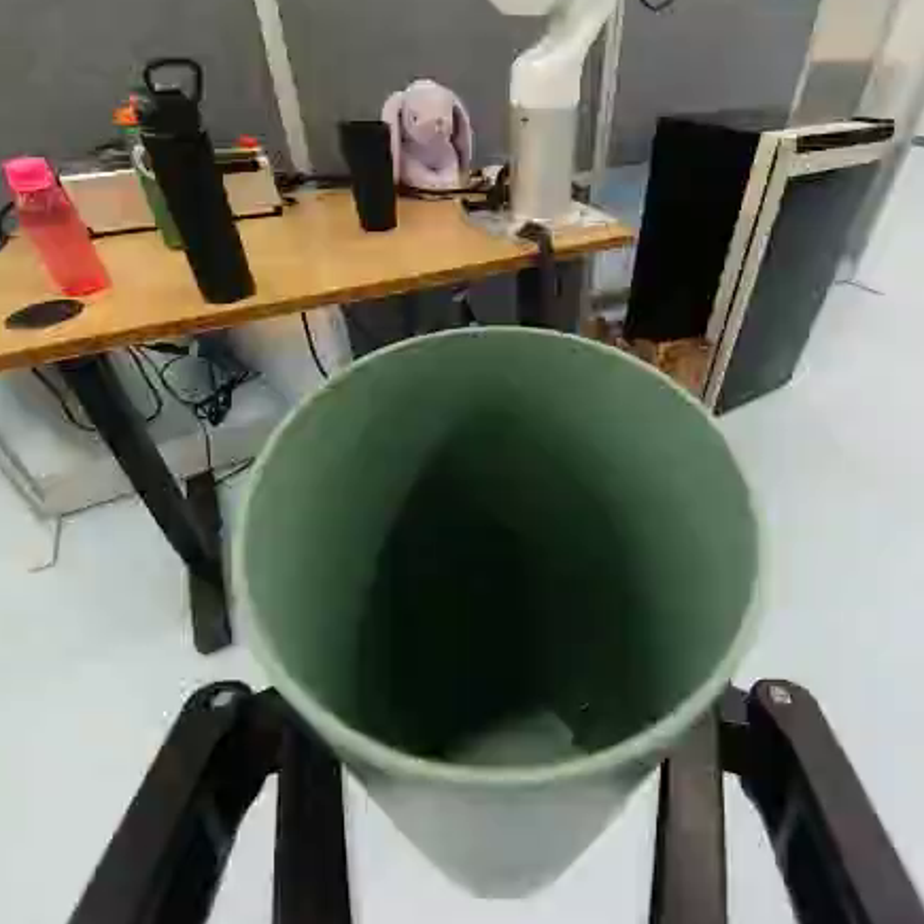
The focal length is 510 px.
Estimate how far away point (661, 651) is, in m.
0.119
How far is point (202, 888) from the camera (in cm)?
9.8
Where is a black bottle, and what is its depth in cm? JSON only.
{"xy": [192, 198], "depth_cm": 60.8}
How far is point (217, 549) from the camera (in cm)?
122.0
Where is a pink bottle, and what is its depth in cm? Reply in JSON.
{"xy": [62, 238], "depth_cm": 66.3}
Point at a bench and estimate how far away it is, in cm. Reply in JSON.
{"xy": [304, 270], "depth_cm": 79.6}
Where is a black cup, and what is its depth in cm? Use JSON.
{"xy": [368, 175], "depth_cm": 88.1}
